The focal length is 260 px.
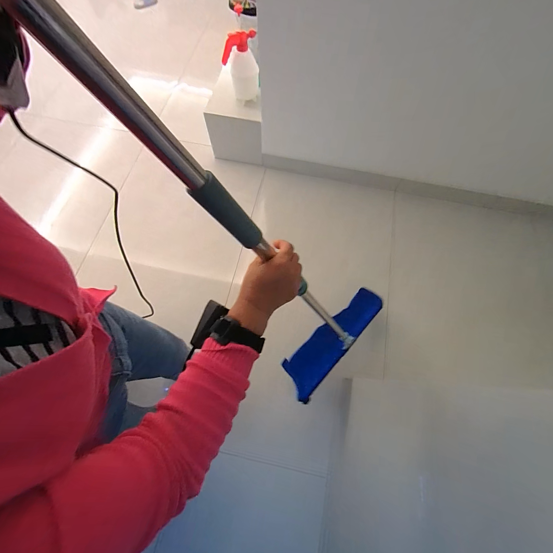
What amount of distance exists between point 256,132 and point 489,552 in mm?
1543

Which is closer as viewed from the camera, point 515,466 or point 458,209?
point 515,466

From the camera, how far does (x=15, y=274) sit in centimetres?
19.5

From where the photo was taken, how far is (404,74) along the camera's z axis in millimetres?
930

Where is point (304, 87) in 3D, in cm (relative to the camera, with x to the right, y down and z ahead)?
(12.8, -85.9, 116.8)

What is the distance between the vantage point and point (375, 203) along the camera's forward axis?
1.46 metres

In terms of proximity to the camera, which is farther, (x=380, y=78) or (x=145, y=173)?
(x=145, y=173)

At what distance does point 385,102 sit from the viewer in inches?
41.36

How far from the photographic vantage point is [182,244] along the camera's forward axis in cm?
136.9

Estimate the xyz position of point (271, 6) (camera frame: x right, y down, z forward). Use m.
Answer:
(-0.016, -0.894, 0.847)

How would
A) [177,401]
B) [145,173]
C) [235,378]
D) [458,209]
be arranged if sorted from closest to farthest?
[177,401] → [235,378] → [145,173] → [458,209]

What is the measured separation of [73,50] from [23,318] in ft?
0.64

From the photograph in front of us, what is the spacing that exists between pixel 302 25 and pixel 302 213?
816 millimetres

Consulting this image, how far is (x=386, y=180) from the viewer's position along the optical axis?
1.35m

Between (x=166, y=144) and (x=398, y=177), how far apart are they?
1391 mm

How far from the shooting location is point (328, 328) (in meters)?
0.95

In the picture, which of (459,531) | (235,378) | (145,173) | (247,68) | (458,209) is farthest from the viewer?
(458,209)

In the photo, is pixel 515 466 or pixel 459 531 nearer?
pixel 459 531

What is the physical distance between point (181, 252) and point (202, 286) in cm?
21.3

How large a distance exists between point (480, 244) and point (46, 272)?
2027 mm

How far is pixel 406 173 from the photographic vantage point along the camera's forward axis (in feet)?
4.32

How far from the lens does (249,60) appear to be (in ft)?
3.46

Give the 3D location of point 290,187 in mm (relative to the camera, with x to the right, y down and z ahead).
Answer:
(80, -514, 1476)
